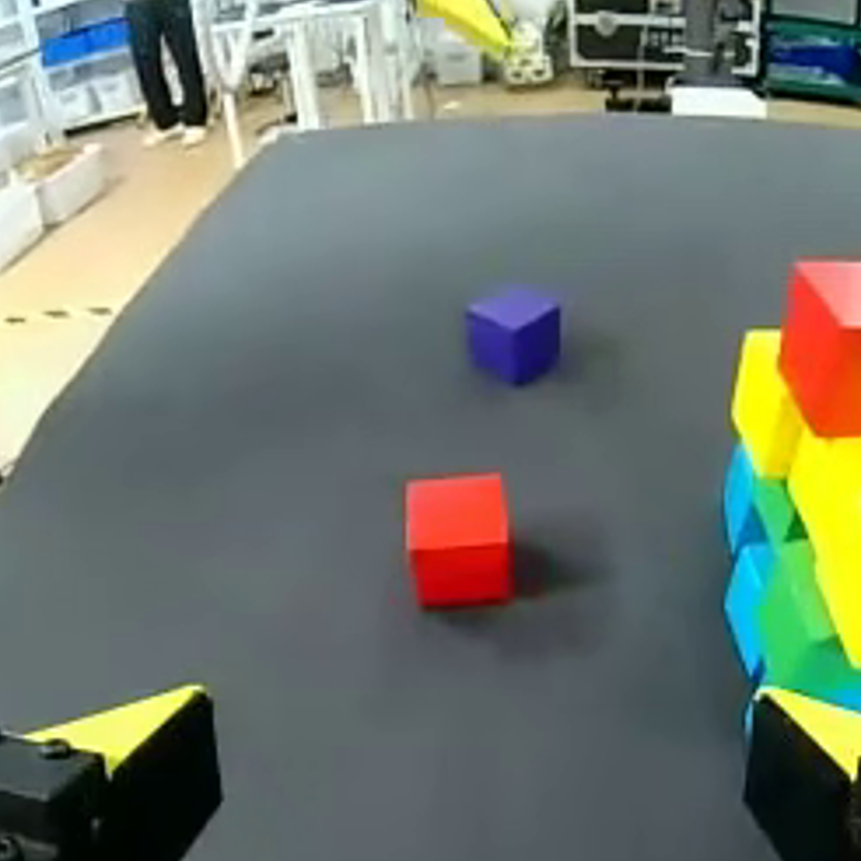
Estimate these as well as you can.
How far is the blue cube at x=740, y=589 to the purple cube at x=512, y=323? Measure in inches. 5.9 inches.
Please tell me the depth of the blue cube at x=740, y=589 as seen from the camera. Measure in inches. 8.5 inches.
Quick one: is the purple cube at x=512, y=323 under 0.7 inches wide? No.
